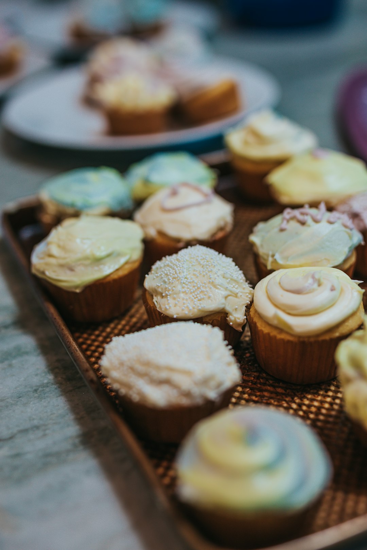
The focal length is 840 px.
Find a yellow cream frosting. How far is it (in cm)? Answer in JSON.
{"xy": [86, 251], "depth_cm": 53.4}
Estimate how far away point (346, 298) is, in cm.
46.2
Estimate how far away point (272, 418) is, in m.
0.39
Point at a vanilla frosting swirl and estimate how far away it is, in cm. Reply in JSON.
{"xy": [252, 461], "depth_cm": 36.8}
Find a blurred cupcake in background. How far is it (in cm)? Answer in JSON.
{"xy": [83, 195], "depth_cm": 61.8}
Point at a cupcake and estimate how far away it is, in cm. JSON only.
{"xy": [170, 377], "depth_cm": 42.5}
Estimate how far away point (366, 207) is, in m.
0.57
